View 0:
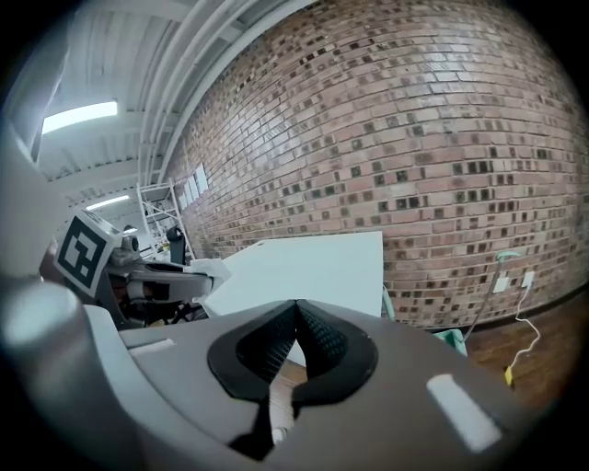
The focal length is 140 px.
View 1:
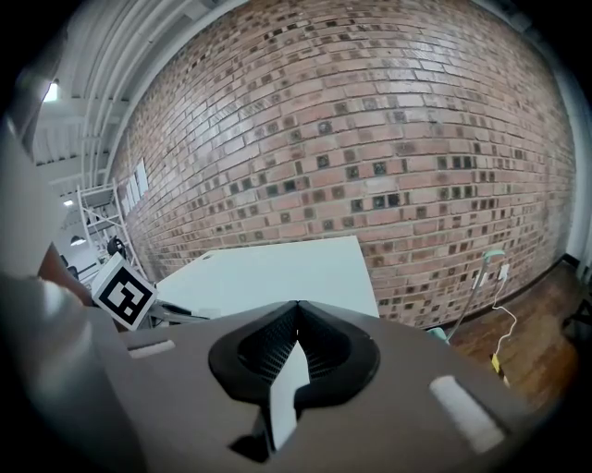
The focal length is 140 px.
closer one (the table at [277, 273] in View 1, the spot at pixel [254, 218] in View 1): the table at [277, 273] in View 1
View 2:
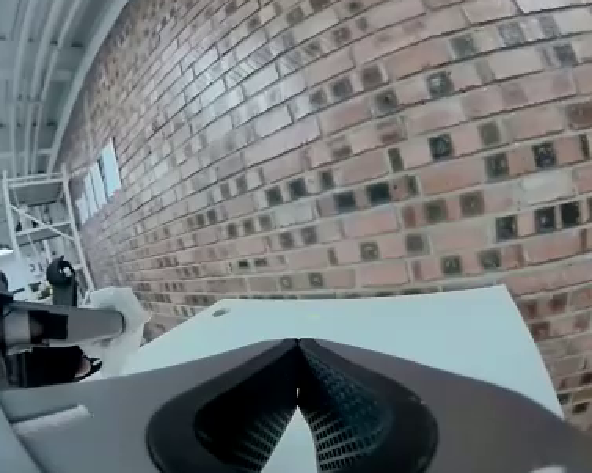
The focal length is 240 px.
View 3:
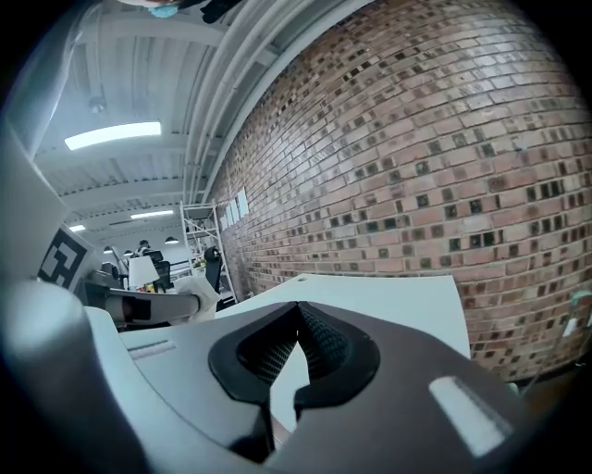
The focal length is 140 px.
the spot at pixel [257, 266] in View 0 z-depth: 0.571m
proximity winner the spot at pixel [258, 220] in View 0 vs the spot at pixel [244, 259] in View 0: the spot at pixel [244, 259] in View 0
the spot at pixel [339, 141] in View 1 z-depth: 0.427m
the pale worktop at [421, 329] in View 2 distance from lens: 0.363m
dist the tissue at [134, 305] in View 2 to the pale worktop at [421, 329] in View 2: 0.415m
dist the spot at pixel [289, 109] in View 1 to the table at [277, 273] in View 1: 0.589m
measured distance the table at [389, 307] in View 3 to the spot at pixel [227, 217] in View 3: 2.193m
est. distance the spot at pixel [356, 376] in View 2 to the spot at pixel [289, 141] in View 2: 0.552m
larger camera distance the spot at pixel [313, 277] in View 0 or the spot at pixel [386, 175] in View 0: the spot at pixel [386, 175] in View 0
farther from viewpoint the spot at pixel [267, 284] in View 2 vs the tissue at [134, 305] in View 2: the spot at pixel [267, 284] in View 2
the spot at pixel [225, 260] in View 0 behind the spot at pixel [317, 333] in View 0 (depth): 0.681m
